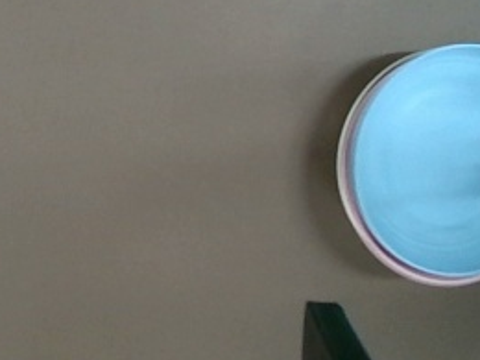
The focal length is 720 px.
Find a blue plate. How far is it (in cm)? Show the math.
Position in the image: (460, 157)
Edges: (460, 45), (460, 277)
Size in pixels = 277 − 45 = 232 px
Physical size ≈ 20.1 cm
Depth = focal length × physical size / size in pixels = 720 × 20.1 / 232 = 62.4 cm
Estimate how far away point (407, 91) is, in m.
0.618
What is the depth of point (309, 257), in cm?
63.6
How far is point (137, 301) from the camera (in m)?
0.616
